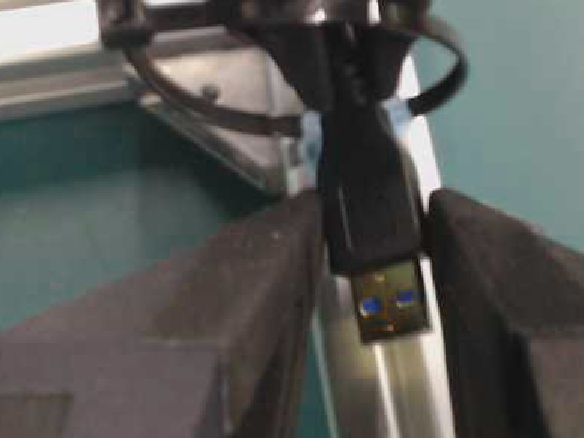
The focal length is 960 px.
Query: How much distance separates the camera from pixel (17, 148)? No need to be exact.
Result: Looking through the camera, pixel (17, 148) is about 0.22 metres away.
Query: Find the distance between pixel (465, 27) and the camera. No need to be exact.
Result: The distance between the lens and pixel (465, 27) is 0.23 metres.
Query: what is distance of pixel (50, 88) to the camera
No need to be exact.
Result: Relative to the camera, pixel (50, 88) sits at a depth of 0.21 metres.
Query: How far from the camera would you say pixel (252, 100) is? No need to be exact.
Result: Along the camera's viewing axis, pixel (252, 100) is 0.19 metres out.
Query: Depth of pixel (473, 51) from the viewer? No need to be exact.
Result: Pixel (473, 51) lies at roughly 0.22 metres from the camera.
